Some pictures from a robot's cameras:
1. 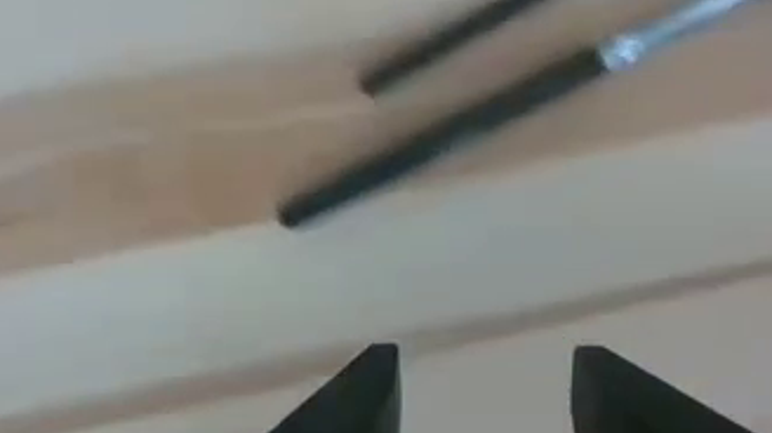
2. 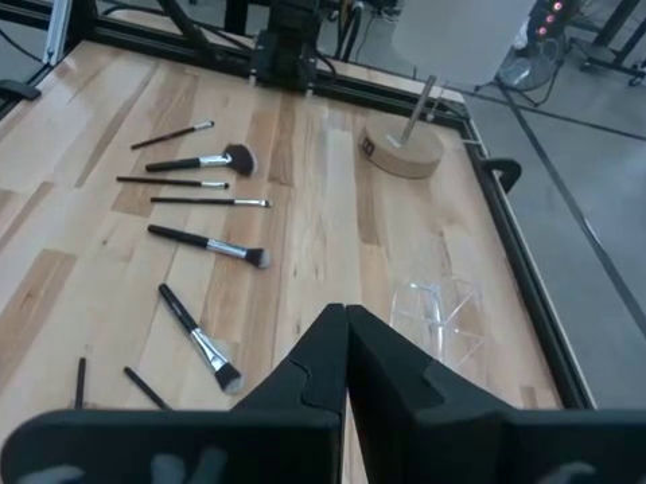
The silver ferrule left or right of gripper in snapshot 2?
Left.
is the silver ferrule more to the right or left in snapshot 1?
Right.
